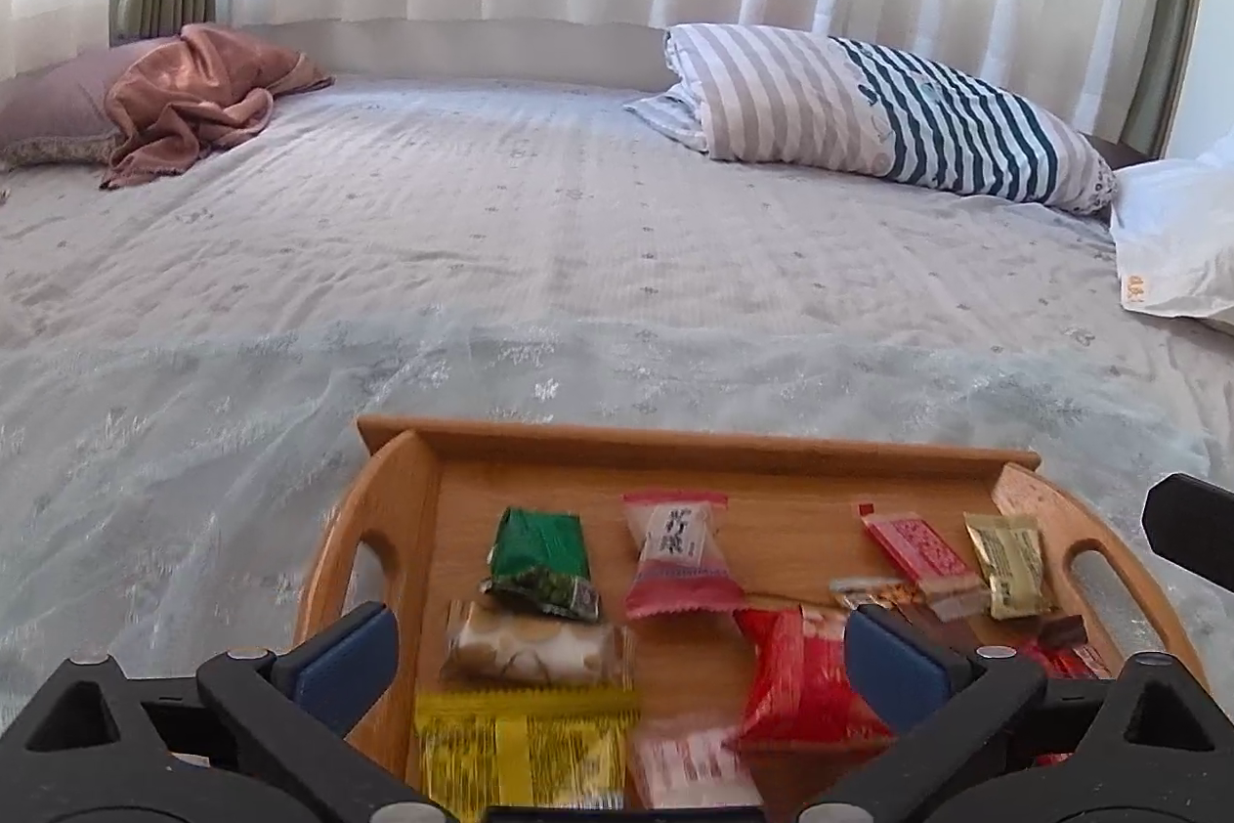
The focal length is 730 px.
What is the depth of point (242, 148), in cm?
80.6
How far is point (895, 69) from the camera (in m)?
1.17
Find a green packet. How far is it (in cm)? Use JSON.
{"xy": [541, 551], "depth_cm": 26.8}
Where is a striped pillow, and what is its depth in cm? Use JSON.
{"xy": [758, 93], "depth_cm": 100.9}
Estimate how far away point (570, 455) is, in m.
0.35
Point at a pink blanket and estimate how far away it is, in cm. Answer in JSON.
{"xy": [193, 102], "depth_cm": 84.5}
